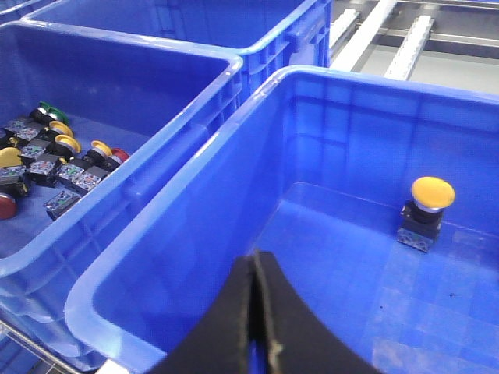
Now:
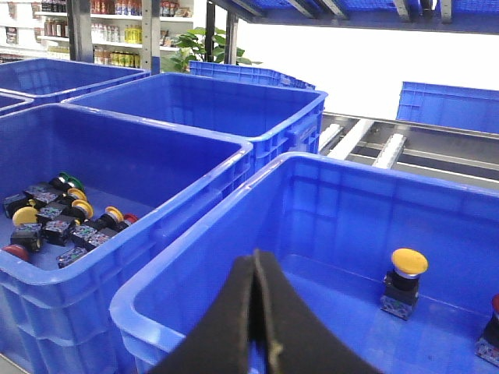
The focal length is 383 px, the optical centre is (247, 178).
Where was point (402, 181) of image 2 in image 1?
[429, 97]
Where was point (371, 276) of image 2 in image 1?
[387, 202]
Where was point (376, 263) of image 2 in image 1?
[393, 189]
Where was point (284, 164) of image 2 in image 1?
[281, 84]
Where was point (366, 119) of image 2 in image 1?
[387, 0]
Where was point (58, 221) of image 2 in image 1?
[42, 162]
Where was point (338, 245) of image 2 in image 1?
[350, 172]
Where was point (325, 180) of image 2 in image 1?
[332, 99]
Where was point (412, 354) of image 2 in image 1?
[430, 290]
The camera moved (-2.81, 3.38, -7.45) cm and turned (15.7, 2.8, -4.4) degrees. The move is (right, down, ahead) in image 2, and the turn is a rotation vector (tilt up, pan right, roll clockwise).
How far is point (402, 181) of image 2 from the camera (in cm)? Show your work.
In image 1: (429, 97)
Lens distortion: small
Corrected for the turn = (429, 97) rotated by (-15.7, -2.8, 4.4) degrees = (406, 217)
Shift in y = 217 - 181 = 36 px
Pixels from centre = 217 - 178 = 39 px
Depth = (focal length · move down - pixels from centre · move ahead) / shift = (383 · 3.38 - 39 · (-7.45)) / 36 = (1294.54 - (-290.55)) / 36 = 1585.09 / 36 = 44.0 cm
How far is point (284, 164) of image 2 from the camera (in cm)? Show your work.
In image 1: (281, 84)
Lens distortion: small
Corrected for the turn = (281, 84) rotated by (-15.7, -2.8, 4.4) degrees = (264, 193)
Shift in y = 193 - 164 = 29 px
Pixels from centre = 193 - 178 = 15 px
Depth = (focal length · move down - pixels from centre · move ahead) / shift = (383 · 3.38 - 15 · (-7.45)) / 29 = (1294.54 - (-111.75)) / 29 = 1406.29 / 29 = 48.5 cm
